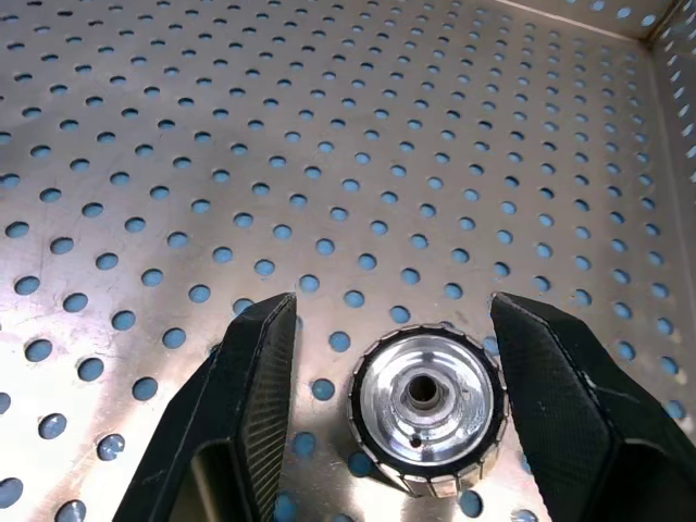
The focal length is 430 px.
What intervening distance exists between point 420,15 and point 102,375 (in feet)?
0.78

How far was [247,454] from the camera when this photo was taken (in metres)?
0.06

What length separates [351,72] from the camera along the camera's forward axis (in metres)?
0.20

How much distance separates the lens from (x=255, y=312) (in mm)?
100

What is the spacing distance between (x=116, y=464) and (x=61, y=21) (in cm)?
19.7

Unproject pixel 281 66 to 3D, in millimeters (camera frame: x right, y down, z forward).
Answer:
(-28, -91, 199)

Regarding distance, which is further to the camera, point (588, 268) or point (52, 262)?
point (588, 268)

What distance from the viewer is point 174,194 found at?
15.4 centimetres

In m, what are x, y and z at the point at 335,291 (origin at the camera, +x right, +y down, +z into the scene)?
(-0.002, 0.010, 0.143)

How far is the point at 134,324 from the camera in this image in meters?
0.13

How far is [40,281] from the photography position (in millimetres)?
131

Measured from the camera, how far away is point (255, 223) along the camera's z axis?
152mm

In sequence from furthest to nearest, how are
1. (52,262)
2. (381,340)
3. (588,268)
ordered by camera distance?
(588,268) → (52,262) → (381,340)

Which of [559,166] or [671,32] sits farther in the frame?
[671,32]

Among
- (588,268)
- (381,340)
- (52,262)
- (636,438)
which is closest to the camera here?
(636,438)

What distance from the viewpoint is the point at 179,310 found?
5.20 inches

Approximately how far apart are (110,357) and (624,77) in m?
0.28

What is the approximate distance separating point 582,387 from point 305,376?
7.9cm

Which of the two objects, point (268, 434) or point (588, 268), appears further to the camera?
point (588, 268)

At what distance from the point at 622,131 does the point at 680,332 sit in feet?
0.36

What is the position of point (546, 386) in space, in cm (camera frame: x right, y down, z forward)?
(3.7, 2.2, 7.6)

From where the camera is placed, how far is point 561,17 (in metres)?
0.26

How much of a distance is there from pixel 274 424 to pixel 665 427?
64 mm
